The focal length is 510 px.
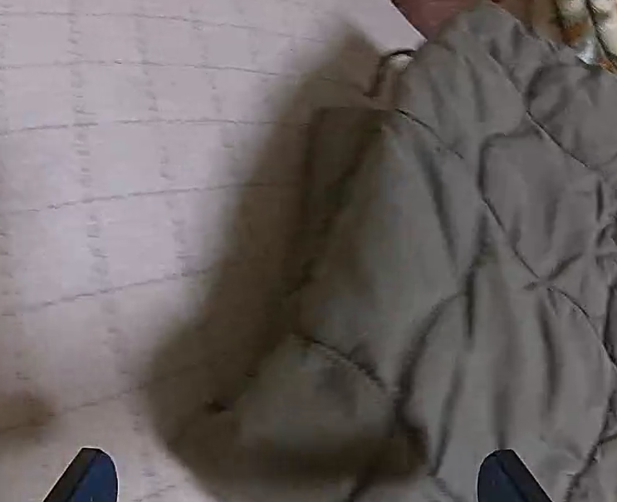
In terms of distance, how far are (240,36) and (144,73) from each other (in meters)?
0.076

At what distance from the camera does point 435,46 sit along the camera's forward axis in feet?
0.739

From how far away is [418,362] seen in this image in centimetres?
14.6

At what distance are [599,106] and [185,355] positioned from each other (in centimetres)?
25.1

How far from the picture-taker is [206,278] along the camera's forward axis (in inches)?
7.62

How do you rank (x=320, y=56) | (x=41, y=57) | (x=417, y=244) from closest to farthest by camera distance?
(x=417, y=244) → (x=41, y=57) → (x=320, y=56)

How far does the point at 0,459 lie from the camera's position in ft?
0.397

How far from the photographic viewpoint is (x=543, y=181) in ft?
0.688

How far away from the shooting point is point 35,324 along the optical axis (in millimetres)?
145

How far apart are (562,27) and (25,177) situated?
437 millimetres

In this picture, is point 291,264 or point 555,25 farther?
point 555,25

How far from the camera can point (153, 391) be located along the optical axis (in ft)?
0.531

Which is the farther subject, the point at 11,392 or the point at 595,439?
the point at 595,439

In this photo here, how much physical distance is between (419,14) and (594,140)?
0.905ft

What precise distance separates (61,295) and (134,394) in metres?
0.041

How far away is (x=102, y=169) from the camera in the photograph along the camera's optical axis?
0.184 metres

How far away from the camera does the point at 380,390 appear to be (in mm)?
140

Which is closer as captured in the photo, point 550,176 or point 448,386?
point 448,386

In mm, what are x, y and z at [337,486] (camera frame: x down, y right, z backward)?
(67, 9, -135)

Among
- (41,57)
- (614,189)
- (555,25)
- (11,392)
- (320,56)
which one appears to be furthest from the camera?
(555,25)

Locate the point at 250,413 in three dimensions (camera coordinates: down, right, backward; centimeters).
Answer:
(4.6, -1.7, -14.1)

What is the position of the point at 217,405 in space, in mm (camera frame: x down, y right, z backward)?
(55, -33, -176)

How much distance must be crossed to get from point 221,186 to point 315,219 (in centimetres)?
4.5
